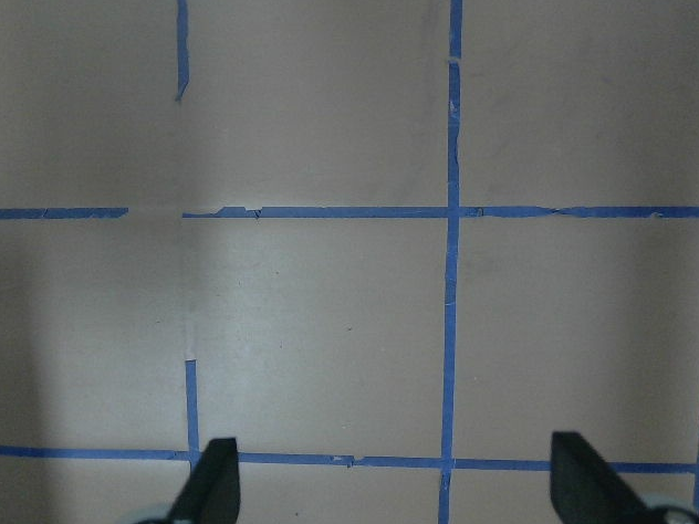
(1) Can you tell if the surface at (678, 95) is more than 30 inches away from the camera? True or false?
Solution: false
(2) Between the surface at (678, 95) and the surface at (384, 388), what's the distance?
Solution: roughly 14.5 inches
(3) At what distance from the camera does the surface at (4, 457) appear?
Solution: roughly 20.5 inches
